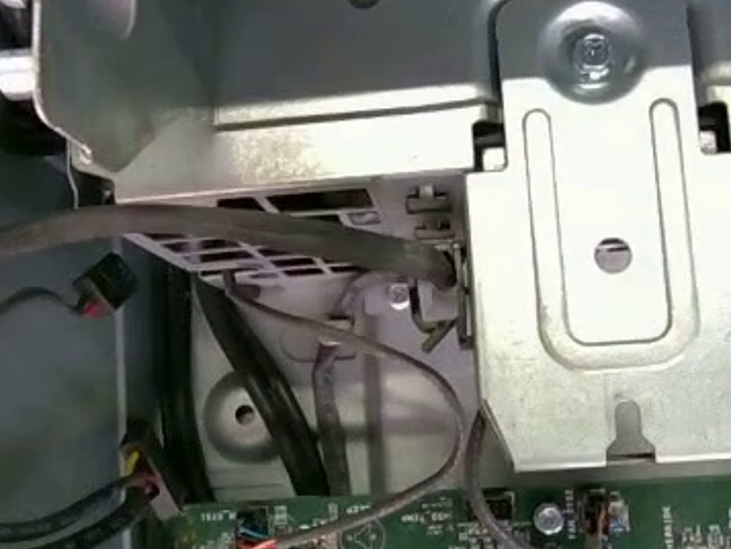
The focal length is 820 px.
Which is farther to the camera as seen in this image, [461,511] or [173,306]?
[173,306]

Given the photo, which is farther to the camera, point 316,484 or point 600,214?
point 316,484

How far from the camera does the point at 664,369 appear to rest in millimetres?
132

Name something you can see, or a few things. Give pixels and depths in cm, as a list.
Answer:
- silver bracket (611, 250): 13.9 cm

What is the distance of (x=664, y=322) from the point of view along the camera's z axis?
134 mm

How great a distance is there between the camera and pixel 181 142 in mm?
152

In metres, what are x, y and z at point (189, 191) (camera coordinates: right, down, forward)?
(-0.032, -0.015, 0.151)

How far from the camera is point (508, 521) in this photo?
0.21m

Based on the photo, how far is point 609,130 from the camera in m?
0.14

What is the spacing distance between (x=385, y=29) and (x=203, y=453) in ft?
0.46

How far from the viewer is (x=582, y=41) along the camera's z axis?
145mm

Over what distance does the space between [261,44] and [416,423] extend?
0.12 m

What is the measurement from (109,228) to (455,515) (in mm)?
124

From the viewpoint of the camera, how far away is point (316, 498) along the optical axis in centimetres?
21.6

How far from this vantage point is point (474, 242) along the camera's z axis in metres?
0.14

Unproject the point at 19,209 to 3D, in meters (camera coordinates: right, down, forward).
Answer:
(-0.074, -0.013, 0.178)

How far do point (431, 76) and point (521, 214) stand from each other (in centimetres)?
3.0

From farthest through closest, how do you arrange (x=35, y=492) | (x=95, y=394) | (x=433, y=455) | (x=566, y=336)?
(x=433, y=455) → (x=95, y=394) → (x=35, y=492) → (x=566, y=336)
